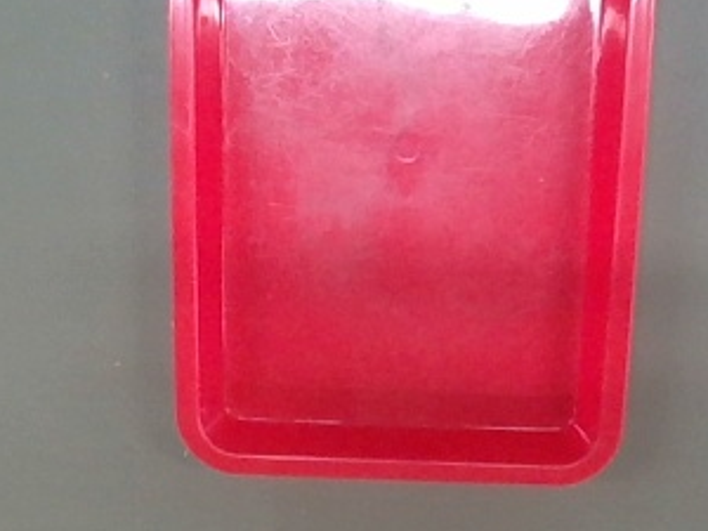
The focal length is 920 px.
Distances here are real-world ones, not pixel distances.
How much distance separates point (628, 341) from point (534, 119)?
5.47 inches

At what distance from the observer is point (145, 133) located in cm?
54.7

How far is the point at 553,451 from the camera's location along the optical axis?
1.782 feet

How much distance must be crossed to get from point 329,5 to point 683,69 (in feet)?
0.677

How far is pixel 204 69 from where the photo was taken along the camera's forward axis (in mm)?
519

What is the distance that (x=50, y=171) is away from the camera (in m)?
0.556

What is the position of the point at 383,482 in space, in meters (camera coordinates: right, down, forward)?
(0.019, 0.137, 0.577)

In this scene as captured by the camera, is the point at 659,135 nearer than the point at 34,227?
Yes

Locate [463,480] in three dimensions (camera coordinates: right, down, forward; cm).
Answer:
(6.5, 12.8, 54.1)

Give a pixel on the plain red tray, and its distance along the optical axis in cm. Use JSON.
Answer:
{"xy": [414, 187], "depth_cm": 53.8}

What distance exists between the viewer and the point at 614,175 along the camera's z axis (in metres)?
0.507

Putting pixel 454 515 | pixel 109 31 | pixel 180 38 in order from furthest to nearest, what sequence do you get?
1. pixel 454 515
2. pixel 109 31
3. pixel 180 38

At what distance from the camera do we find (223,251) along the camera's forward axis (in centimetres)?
55.4

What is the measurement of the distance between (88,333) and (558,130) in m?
0.311

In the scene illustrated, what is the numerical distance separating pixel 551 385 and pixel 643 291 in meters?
0.080

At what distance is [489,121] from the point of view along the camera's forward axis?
527 mm

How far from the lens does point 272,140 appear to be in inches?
21.25

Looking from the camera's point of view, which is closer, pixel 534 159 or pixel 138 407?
pixel 534 159
